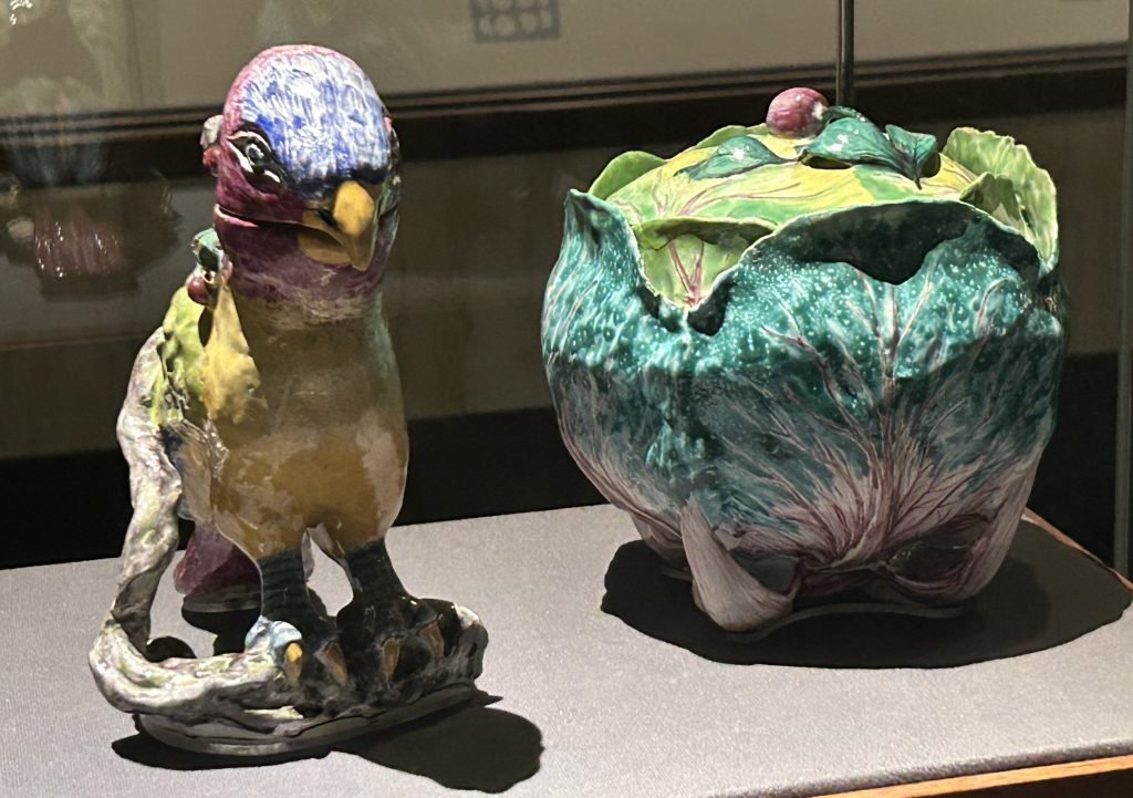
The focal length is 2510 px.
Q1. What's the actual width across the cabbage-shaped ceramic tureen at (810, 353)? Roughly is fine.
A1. 186 millimeters

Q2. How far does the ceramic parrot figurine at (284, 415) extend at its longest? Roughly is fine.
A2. 233 millimeters

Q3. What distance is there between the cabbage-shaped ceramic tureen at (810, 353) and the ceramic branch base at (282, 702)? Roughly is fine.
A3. 219 millimeters

